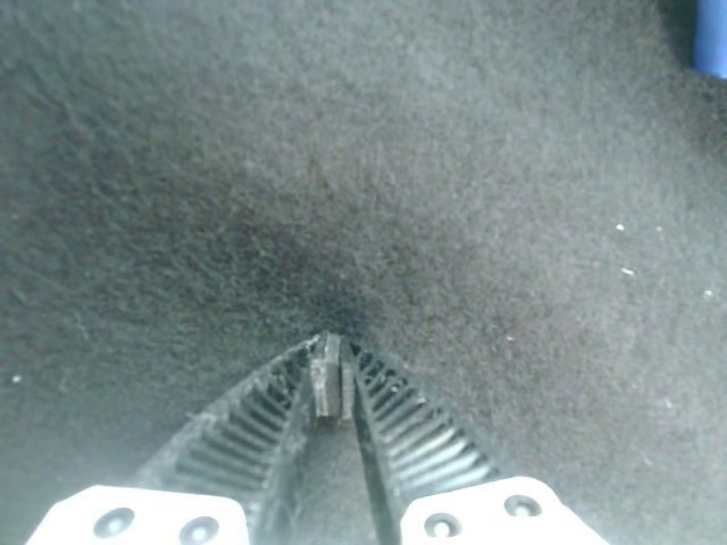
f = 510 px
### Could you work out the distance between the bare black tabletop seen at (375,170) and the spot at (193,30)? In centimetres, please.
5.7 centimetres

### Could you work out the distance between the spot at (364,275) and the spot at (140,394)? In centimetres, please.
6.8 centimetres

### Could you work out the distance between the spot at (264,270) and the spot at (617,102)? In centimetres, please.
11.5 centimetres

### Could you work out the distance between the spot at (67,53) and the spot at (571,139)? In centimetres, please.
13.4 centimetres

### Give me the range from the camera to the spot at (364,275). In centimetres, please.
15.3 centimetres

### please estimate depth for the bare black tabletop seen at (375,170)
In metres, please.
0.147 metres

